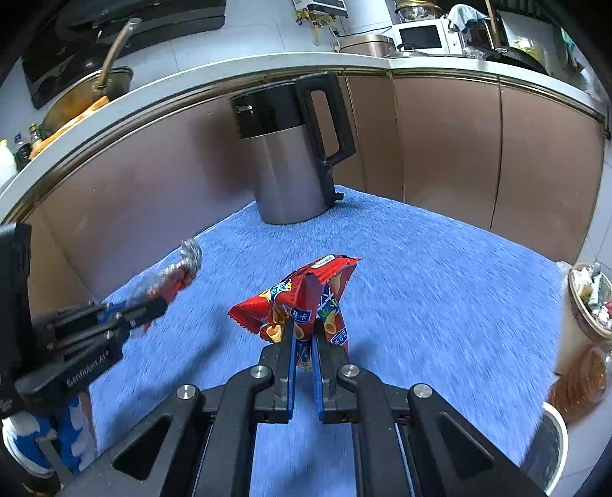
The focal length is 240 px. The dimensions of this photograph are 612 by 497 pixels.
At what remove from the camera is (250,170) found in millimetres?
382

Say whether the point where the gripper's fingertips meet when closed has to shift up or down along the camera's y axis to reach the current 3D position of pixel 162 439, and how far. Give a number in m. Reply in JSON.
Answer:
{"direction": "down", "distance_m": 0.018}

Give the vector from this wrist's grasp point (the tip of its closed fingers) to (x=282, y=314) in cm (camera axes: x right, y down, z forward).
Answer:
(-1.2, -1.0, -0.3)

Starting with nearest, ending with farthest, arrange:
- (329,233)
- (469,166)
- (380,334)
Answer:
(380,334), (329,233), (469,166)

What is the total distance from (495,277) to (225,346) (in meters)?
0.321

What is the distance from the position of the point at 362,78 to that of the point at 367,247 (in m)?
0.690

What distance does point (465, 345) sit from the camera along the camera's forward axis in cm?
16.8

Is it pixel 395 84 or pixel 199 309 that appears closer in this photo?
pixel 199 309

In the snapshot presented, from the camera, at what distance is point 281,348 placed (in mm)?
92

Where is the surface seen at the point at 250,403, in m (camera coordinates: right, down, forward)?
(-0.016, 0.043, 0.063)

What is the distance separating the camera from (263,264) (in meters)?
0.332

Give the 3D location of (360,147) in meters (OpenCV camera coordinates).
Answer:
(0.197, -0.402, 0.716)

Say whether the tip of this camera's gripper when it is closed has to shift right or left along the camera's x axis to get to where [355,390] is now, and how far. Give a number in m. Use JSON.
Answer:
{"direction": "right", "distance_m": 0.017}

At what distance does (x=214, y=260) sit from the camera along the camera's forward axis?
36.9cm

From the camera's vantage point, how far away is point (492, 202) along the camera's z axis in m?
0.677

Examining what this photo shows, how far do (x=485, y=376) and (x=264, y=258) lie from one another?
0.312 m

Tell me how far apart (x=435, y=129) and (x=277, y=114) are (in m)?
0.755

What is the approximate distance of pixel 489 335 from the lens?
16.4 cm

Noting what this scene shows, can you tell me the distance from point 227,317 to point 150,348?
122mm

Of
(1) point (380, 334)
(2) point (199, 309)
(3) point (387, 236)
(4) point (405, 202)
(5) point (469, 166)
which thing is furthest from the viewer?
(4) point (405, 202)

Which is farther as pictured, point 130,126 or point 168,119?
point 168,119

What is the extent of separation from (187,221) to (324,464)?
18.72 inches

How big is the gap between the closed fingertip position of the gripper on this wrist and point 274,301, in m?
0.024

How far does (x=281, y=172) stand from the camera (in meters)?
0.353

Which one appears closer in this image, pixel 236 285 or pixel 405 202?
pixel 236 285

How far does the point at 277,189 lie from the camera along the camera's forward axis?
0.371m

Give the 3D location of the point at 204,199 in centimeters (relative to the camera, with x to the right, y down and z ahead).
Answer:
(-20.7, -14.0, 45.4)
